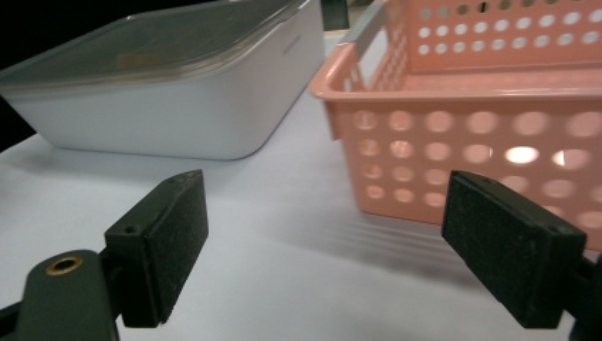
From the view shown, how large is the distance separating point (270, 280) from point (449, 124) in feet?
0.380

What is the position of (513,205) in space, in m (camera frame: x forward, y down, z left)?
(0.073, 0.008, -0.051)

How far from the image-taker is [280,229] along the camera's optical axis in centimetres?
19.1

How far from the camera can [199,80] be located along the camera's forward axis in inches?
8.16

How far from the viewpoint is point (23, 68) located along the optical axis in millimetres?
333

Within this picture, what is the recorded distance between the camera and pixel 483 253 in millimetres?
79

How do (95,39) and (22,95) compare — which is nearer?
(22,95)

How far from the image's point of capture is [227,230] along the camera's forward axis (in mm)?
199

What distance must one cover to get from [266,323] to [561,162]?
0.141 m

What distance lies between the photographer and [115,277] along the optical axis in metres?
0.064

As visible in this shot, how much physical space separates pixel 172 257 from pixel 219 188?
16.3 cm

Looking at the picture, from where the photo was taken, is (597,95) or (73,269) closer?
(73,269)

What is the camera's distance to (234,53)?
215 millimetres

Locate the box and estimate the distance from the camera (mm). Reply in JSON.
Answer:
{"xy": [176, 107], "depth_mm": 230}

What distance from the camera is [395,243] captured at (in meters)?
0.165

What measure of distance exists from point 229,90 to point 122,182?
0.442 feet

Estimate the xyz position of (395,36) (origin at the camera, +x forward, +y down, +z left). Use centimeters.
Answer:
(25.4, -11.2, -8.0)
